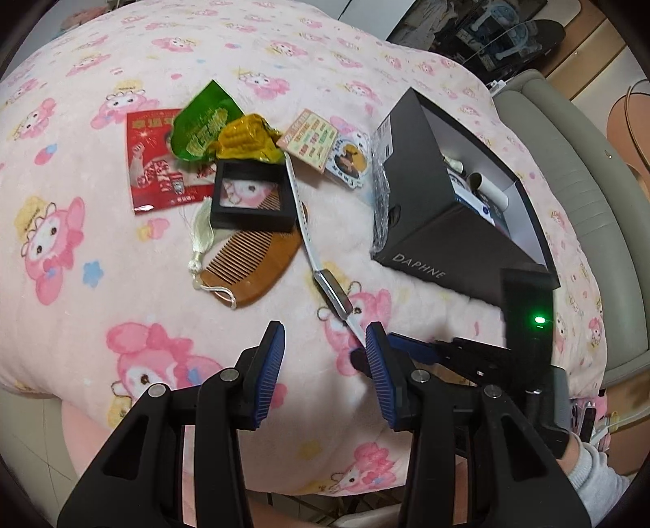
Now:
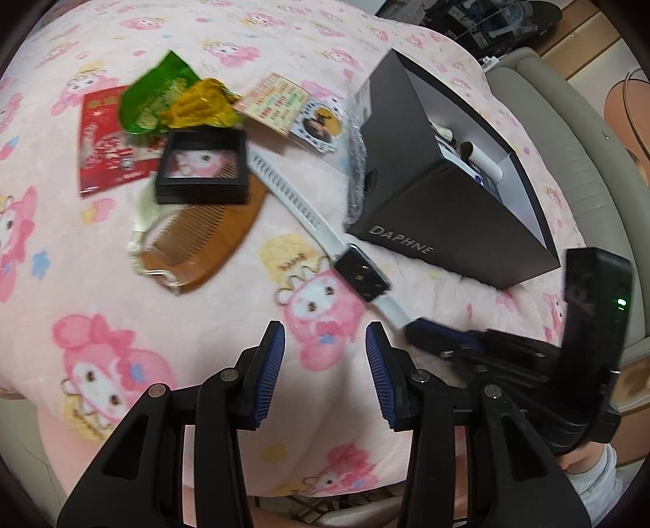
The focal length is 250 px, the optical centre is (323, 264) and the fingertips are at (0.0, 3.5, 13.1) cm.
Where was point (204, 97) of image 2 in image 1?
[251, 132]
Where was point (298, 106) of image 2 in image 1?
[330, 143]
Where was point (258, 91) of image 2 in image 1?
[295, 128]
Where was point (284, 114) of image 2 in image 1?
[319, 151]
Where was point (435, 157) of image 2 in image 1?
[449, 199]
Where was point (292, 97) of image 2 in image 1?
[323, 133]
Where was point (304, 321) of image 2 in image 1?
[339, 335]
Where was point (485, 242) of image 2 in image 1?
[490, 267]
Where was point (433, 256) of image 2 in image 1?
[445, 280]
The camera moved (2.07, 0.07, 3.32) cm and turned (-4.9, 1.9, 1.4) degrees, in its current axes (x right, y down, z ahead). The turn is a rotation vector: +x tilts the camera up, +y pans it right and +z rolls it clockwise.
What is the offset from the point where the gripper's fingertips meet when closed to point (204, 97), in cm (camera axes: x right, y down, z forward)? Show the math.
In image 1: (251, 132)
Lens distortion: too large to triangulate
Estimated depth ≈ 15.4 cm
Right of the camera ≈ -9.8 cm
Down from the camera ≈ -13.7 cm
Offset = (right, down, depth) − fingertips = (-9.8, -13.7, 15.4) − (0.0, 3.5, 13.1) = (-9.8, -17.2, 2.3) cm
Would the fingertips close on that exact spot? no
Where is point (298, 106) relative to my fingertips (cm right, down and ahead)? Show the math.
In image 1: (330, 143)
Lens distortion: too large to triangulate
Estimated depth ≈ 22.0 cm
Right of the camera ≈ -2.6 cm
Down from the camera ≈ -16.3 cm
Offset = (right, down, depth) − fingertips = (-2.6, -16.3, 22.0) − (0.0, 3.5, 13.1) = (-2.6, -19.8, 8.9) cm
Would the fingertips close on that exact spot? no
